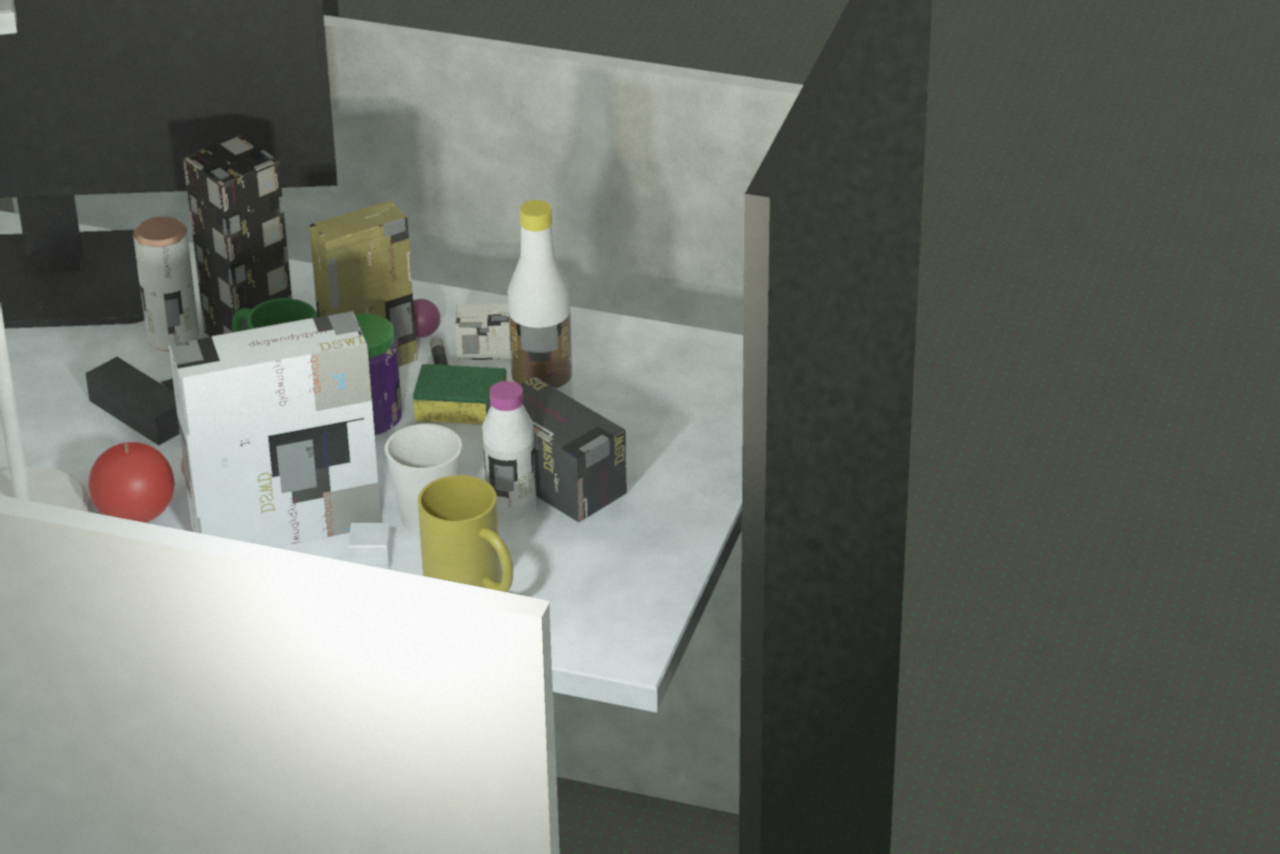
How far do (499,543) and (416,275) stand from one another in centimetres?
78.9

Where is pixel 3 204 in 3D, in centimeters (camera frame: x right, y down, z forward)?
(-102.8, -35.9, 495.3)

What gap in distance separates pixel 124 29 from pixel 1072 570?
5.494ft

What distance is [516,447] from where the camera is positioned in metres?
2.84

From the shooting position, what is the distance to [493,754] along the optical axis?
2.35 metres

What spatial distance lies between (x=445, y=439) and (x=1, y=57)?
0.62m

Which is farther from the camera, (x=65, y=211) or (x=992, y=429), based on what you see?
(x=992, y=429)

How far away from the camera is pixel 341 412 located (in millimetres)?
2791

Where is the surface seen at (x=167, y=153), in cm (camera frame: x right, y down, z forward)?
(-48.2, -27.9, 313.2)

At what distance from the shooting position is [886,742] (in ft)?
10.96

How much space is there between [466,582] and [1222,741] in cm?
145.5

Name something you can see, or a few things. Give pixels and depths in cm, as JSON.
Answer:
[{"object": "box", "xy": [482, 332], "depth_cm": 307.8}]

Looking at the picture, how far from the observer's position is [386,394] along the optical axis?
2970 mm

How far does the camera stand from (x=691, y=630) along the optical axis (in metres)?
2.78

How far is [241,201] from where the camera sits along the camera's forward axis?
3005 mm

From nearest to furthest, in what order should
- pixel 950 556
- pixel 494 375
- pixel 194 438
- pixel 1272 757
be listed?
pixel 194 438 < pixel 494 375 < pixel 1272 757 < pixel 950 556

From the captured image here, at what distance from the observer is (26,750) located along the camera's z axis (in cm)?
251.9

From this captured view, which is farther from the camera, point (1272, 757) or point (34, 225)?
point (1272, 757)
